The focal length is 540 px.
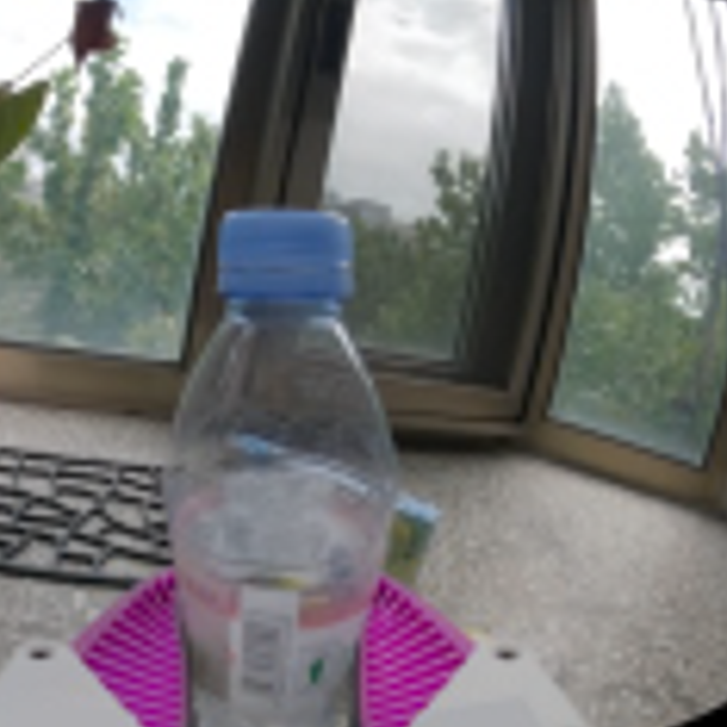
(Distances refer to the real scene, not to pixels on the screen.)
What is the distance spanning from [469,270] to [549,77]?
42.5 cm

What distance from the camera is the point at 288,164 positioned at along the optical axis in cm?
69.0

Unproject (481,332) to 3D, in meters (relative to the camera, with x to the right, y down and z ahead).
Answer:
(0.222, -0.057, 0.996)

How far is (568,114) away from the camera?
0.908 metres

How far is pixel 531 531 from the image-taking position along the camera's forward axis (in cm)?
64.5

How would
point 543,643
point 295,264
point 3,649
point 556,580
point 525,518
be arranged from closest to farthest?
1. point 295,264
2. point 3,649
3. point 543,643
4. point 556,580
5. point 525,518

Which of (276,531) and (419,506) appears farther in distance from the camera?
(419,506)

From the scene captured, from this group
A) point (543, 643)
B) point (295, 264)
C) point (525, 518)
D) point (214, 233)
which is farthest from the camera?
point (214, 233)

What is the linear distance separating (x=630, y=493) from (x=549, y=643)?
0.600 metres

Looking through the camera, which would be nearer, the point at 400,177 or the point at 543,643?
the point at 543,643

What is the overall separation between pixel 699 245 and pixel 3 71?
1223 millimetres

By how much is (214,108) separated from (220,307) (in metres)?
0.305

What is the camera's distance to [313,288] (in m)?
0.100

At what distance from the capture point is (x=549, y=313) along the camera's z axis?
983 millimetres

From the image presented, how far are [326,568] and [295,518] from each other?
1.2 cm

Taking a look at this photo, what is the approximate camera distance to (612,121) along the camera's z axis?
968mm

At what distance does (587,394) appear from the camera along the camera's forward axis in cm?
104.3

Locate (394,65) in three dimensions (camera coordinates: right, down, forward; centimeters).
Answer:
(7.0, -49.0, 80.5)

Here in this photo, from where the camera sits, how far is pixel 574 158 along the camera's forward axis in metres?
0.939

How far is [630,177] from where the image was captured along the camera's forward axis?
3.146ft

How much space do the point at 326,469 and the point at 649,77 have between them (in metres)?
1.192

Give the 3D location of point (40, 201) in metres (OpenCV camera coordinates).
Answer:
(-0.446, -0.232, 0.643)

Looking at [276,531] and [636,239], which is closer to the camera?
[276,531]
